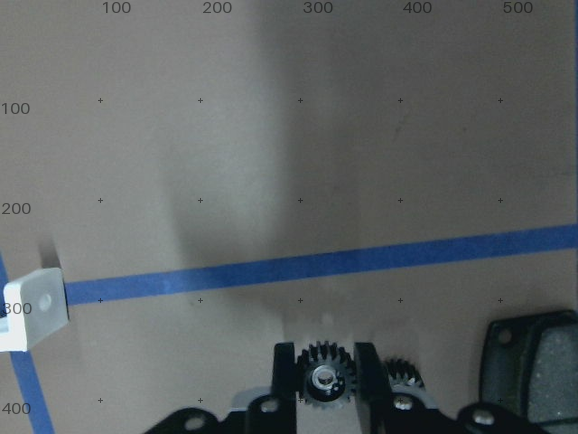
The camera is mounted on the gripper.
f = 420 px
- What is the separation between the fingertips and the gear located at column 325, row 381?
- About 1.2 centimeters straight-line.
